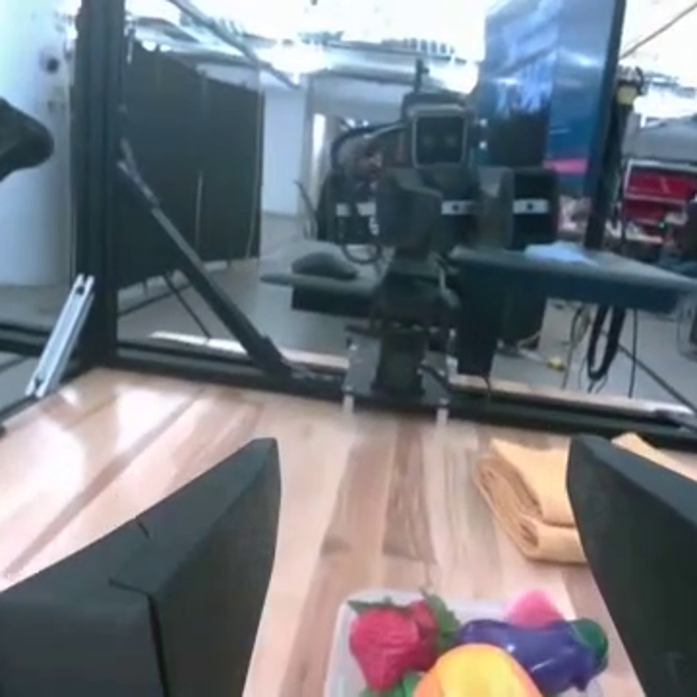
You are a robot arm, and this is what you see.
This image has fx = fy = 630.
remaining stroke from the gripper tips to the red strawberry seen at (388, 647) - 4.6 in
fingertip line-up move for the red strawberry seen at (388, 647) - left: 0.0 in, down: 6.4 in
